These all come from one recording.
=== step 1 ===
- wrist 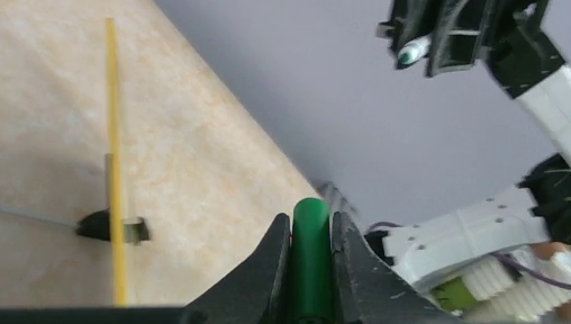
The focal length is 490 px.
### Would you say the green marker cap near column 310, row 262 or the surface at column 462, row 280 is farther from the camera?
The surface at column 462, row 280, it's more distant.

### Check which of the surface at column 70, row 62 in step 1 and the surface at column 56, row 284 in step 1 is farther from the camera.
I think the surface at column 70, row 62 in step 1.

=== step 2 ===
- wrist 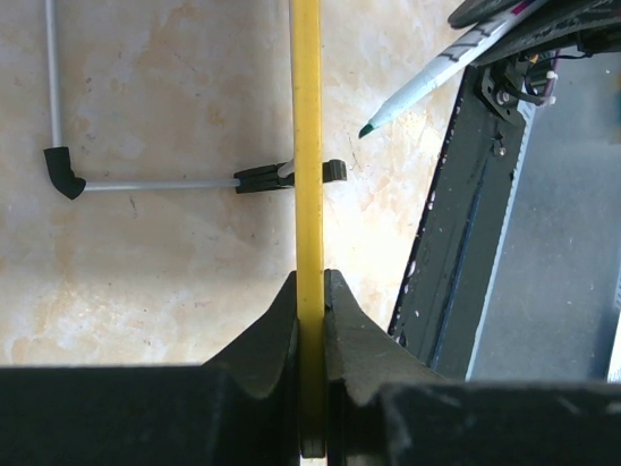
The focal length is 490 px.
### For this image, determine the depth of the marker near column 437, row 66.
Roughly 0.186 meters from the viewpoint.

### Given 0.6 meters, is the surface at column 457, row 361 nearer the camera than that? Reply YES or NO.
YES

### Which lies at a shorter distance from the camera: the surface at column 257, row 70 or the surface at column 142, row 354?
The surface at column 142, row 354, I think.

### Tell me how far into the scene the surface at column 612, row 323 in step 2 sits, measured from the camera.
I'd say 0.736 meters.

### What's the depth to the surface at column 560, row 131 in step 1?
Approximately 0.467 meters.

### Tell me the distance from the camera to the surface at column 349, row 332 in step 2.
0.096 meters from the camera.

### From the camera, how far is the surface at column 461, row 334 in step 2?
Around 0.460 meters.

